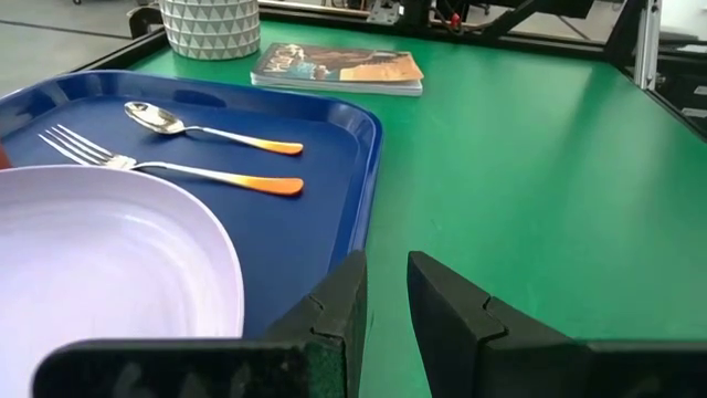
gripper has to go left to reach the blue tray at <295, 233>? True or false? true
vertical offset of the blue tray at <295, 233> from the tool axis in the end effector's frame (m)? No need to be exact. down: 0.08 m
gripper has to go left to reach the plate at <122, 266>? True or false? true
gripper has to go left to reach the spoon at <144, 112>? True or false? true
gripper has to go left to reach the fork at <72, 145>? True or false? true
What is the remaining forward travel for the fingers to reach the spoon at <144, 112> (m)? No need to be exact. around 0.32 m
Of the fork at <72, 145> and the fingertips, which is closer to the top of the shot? the fork at <72, 145>
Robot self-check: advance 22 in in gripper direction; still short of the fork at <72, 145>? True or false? false
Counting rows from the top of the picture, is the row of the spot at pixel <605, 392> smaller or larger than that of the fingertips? larger
